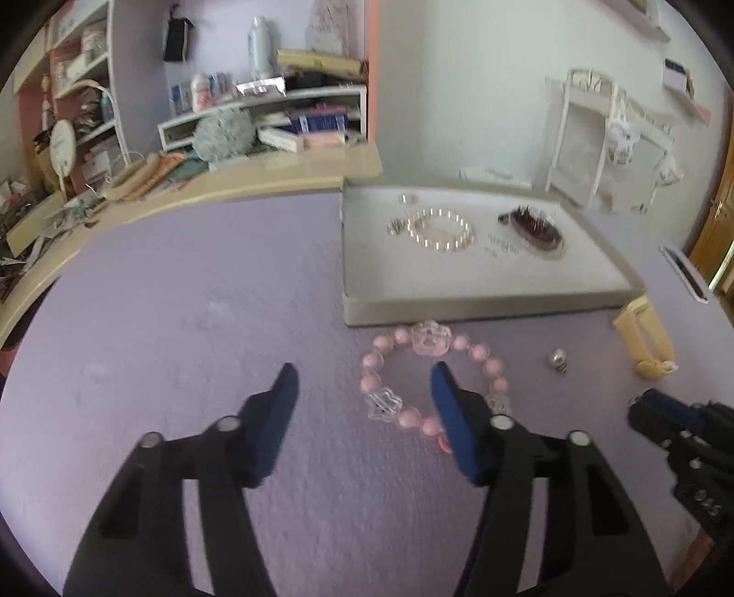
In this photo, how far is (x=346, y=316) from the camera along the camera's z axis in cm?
17.2

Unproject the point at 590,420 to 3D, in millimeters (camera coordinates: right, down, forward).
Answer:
(145, 78, 126)

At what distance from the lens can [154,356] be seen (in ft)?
0.51

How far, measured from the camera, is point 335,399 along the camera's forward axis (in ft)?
0.48

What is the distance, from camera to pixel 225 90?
523 mm

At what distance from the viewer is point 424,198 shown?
30.3 centimetres

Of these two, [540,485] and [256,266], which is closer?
[540,485]

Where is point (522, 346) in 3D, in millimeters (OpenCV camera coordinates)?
(106, 31, 169)

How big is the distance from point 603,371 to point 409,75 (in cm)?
79.1

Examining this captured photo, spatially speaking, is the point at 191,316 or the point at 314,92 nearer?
the point at 191,316

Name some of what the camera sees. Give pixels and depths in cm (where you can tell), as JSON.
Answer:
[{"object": "pink bead bracelet", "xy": [413, 381]}, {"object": "flat grey tray", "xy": [482, 308], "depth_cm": 17.3}]

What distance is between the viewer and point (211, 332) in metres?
0.17

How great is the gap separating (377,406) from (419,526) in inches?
2.67

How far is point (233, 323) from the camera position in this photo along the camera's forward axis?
0.18 m

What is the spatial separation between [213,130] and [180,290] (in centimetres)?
39.3

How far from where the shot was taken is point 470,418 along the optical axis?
0.255 feet
